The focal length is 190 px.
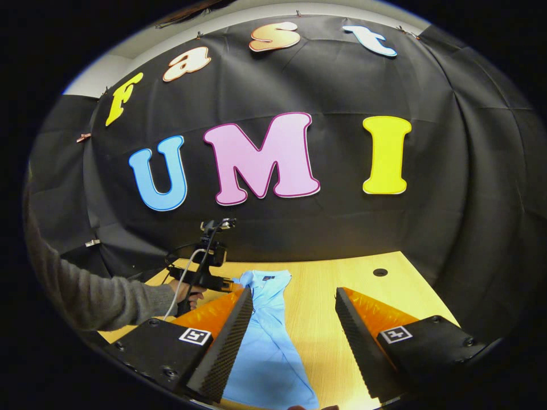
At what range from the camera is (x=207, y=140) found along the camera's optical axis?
1.817 ft

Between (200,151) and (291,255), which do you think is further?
(291,255)

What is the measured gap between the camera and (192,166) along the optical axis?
1.953 feet

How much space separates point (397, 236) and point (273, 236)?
493 millimetres

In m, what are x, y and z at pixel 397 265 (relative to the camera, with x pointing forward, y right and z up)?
(0.498, 0.431, -0.239)

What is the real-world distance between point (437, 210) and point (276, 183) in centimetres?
65.1

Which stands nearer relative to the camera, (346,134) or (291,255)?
(346,134)

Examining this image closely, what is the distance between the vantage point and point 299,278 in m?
0.578

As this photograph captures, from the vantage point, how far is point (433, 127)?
16.26 inches

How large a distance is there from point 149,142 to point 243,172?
45.7 centimetres

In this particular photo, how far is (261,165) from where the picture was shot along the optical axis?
22.28 inches

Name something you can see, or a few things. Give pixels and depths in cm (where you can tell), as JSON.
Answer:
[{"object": "shirt", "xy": [268, 336], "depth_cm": 32.5}, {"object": "grey sleeve", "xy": [97, 296]}]

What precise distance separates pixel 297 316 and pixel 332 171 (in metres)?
0.493

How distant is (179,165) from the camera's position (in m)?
0.593

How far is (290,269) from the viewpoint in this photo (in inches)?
25.95

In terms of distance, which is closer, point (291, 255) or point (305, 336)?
point (305, 336)

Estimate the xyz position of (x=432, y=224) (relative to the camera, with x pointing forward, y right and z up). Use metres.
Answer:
(0.530, 0.643, -0.084)

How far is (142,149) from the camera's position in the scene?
0.588 meters
